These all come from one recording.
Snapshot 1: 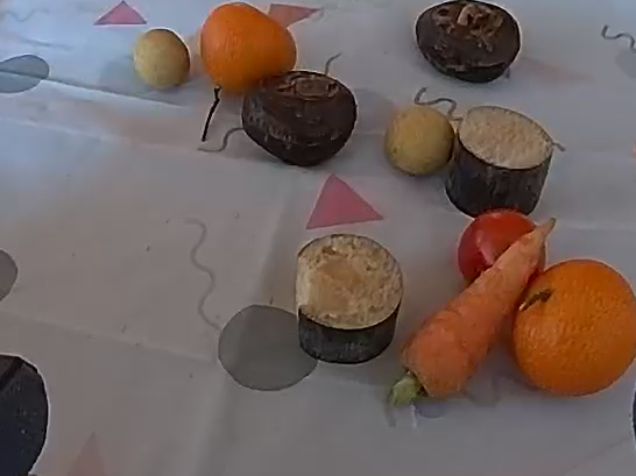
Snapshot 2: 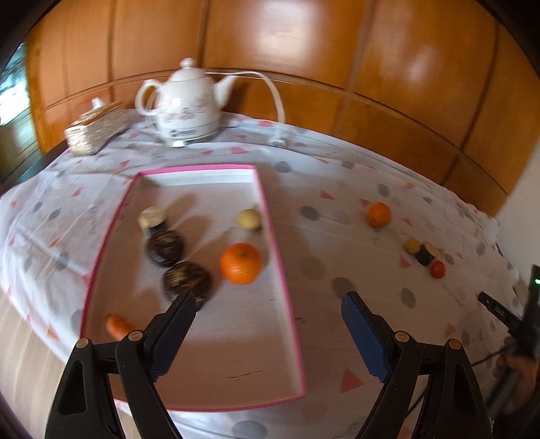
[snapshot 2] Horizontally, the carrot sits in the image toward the left.
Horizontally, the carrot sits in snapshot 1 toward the right.
